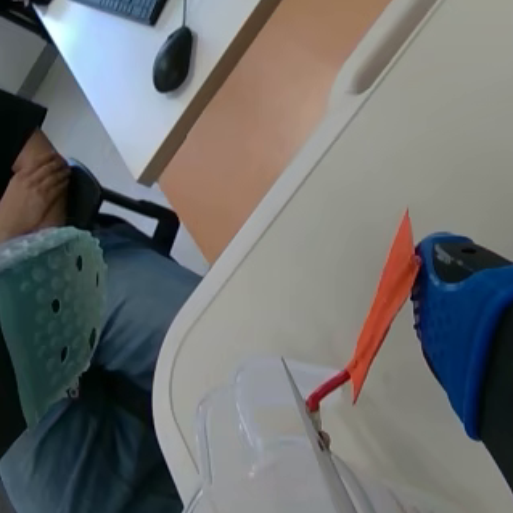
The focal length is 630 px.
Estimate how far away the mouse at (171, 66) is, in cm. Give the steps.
Actual size ≈ 9.9 cm
Opposite edges: (159, 91), (190, 29)
Apparent size = √((190 - 159)² + (91 - 29)²) = 69 px
Depth = focal length · actual size / apparent size = 630 · 9.9 / 69 = 90.4 cm
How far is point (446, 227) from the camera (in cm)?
27.9
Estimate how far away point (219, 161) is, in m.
0.78
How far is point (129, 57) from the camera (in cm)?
100.5
